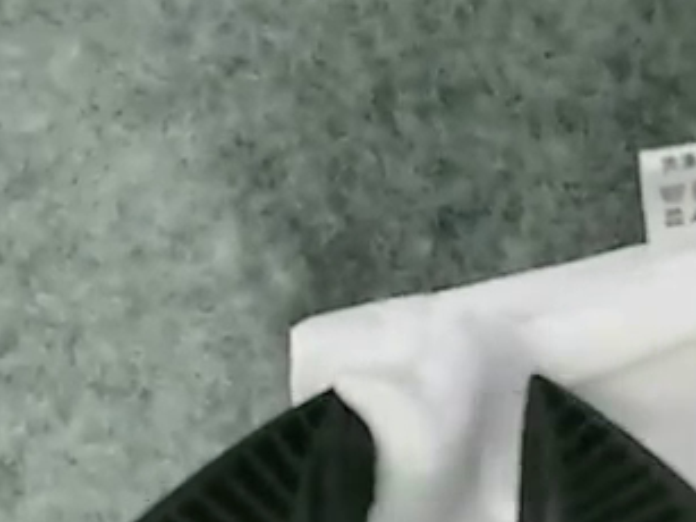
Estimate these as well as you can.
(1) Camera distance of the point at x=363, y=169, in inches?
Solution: Maybe 5.2 inches.
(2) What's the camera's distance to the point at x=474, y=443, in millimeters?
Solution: It's about 128 millimeters away.
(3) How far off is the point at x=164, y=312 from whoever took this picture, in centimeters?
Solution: Estimated at 13.9 centimeters.
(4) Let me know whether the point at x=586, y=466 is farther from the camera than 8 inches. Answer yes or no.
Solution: No.
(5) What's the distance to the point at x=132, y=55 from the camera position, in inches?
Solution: Roughly 5.4 inches from the viewpoint.
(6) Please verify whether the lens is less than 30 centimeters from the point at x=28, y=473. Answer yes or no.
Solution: Yes.
